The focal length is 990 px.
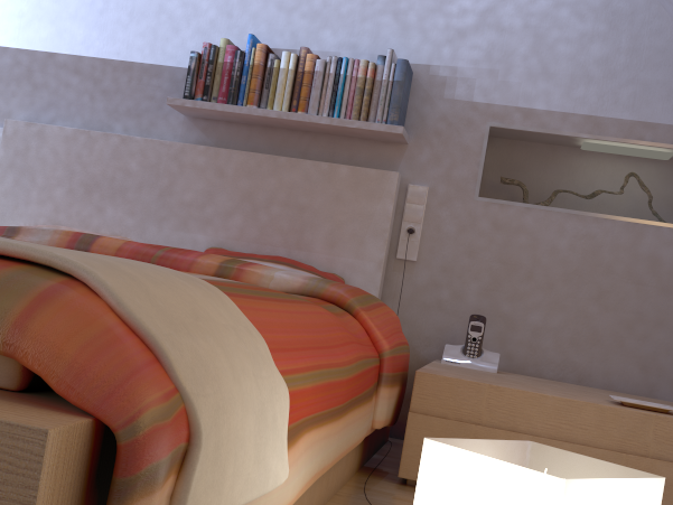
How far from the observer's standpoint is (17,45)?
13.6 feet

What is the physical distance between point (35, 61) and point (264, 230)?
1271mm

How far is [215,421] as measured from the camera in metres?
1.06

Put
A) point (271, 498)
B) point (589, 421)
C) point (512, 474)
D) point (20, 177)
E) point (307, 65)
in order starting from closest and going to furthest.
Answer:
point (512, 474)
point (271, 498)
point (589, 421)
point (307, 65)
point (20, 177)

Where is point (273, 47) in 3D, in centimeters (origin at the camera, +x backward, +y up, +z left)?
(-396, 82, 25)

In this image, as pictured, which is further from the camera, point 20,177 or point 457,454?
point 20,177

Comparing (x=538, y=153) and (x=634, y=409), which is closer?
(x=634, y=409)

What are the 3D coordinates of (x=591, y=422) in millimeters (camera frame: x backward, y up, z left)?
(-2759, -466, -696)

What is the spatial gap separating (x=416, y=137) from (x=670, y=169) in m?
1.01

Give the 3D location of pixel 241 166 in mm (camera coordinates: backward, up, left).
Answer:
(-3843, 334, 370)

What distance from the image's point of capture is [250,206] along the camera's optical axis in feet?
12.6

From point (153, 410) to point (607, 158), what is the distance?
11.1ft

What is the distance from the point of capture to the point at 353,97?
12.1ft

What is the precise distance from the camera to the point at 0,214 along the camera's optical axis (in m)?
4.00

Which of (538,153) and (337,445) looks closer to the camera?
(337,445)

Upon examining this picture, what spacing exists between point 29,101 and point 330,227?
1429 mm

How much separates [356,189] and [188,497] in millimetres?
2815

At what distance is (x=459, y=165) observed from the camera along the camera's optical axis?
381 cm

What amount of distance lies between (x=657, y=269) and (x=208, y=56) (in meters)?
1.84

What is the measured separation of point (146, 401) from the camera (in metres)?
0.92

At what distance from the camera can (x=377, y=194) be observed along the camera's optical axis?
3747mm

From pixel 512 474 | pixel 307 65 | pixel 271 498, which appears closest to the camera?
pixel 512 474

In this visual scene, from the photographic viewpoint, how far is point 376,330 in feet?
8.89
